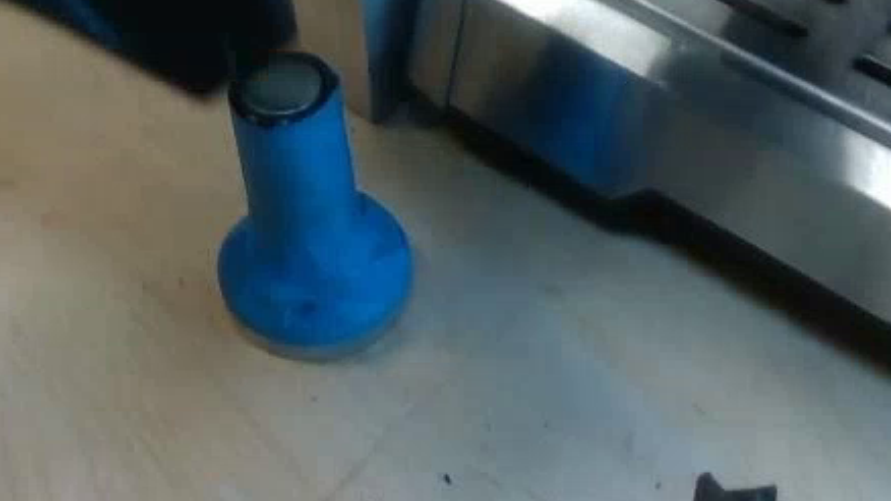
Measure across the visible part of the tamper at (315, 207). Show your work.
True size ≈ 7.5 cm
Edge pixels: (315, 56), (315, 355)
Size in the image = 355 − 56 = 299 px
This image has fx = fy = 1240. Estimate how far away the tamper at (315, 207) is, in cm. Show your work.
Depth = focal length × true size / size in the image = 1240 × 7.5 / 299 = 31.1 cm
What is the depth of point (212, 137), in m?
0.37
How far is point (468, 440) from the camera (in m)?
0.30
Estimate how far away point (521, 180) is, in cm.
35.0
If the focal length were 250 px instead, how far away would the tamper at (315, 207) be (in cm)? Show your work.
Depth = focal length × true size / size in the image = 250 × 7.5 / 299 = 6.3 cm
